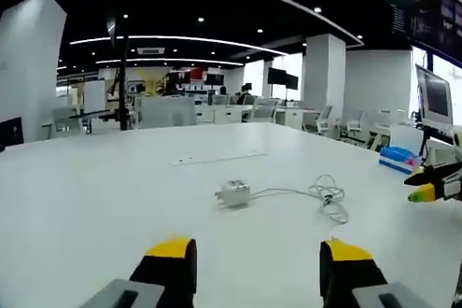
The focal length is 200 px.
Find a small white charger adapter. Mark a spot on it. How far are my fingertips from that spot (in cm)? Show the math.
Where the fingertips would meet: pixel (248, 223), depth: about 12.4 cm
Small white charger adapter: pixel (234, 194), depth: about 31.5 cm
Forward = object depth - fingertip depth = 31.5 - 12.4 = 19.1 cm
Right of the fingertips: about -2.6 cm
Down from the fingertips: about 2.7 cm
Distance = sqrt(forward^2 + right^2 + down^2) = sqrt(19.1^2 + (-2.6)^2 + 2.7^2) = 19.5 cm
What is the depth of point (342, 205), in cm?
32.4
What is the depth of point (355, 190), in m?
0.381
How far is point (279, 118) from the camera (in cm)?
328.1
